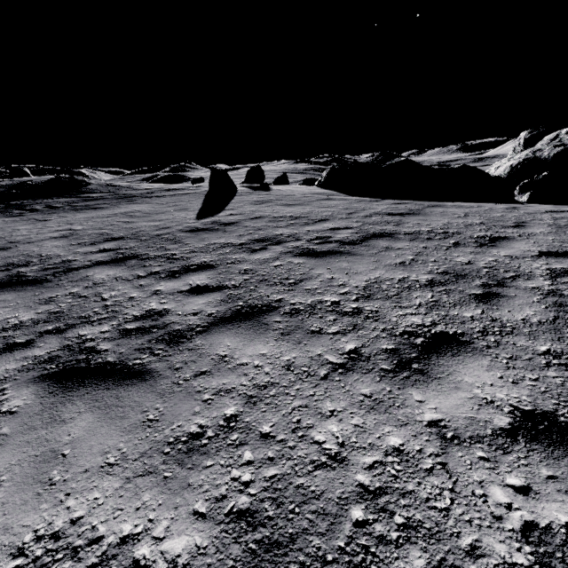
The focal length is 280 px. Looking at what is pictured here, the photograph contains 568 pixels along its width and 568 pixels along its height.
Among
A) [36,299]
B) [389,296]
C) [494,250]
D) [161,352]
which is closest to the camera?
[161,352]

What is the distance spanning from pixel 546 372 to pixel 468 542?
67.1 inches

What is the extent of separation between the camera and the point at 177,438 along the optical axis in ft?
6.84

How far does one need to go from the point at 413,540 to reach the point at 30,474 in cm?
242

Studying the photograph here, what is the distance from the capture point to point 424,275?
432 centimetres

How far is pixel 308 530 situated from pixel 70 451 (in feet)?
5.80

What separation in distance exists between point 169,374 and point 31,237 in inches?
375

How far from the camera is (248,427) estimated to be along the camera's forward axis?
2125 millimetres

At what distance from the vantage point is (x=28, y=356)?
319 cm

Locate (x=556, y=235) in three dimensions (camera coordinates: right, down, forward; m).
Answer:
(5.35, -0.95, 5.58)

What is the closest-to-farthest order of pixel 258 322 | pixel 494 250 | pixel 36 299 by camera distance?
pixel 258 322
pixel 36 299
pixel 494 250

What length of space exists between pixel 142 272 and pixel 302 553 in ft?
16.8

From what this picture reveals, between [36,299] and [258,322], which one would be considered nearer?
[258,322]

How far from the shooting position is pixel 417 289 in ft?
12.9

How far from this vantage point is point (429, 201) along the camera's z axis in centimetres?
1277

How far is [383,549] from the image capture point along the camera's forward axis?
1419mm

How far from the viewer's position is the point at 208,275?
4.99 metres

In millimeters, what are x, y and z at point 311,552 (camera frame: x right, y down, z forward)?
(141, 1353, 1432)

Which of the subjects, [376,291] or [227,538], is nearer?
[227,538]

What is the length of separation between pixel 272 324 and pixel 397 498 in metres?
2.08

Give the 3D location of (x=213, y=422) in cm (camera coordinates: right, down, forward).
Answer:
(-54, 107, 219)

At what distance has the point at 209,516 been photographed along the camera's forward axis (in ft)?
5.29

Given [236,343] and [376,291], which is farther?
[376,291]
